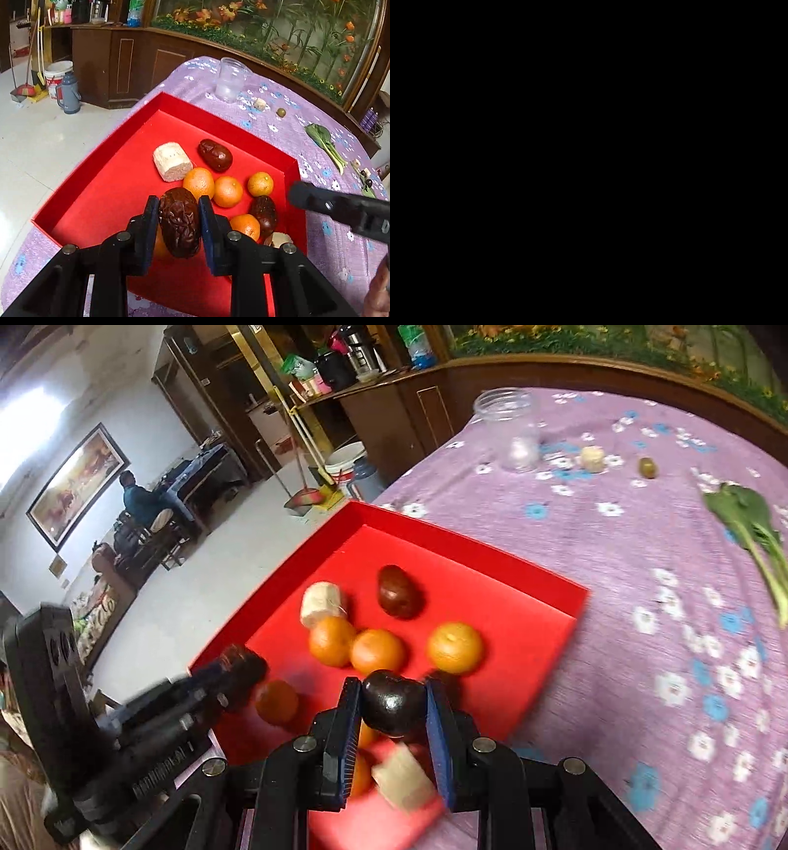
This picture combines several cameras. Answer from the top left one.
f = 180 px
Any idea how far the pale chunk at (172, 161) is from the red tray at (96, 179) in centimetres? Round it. ~8 cm
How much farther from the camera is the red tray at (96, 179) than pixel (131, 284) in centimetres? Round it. ~5 cm
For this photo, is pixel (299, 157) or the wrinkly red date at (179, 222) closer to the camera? The wrinkly red date at (179, 222)
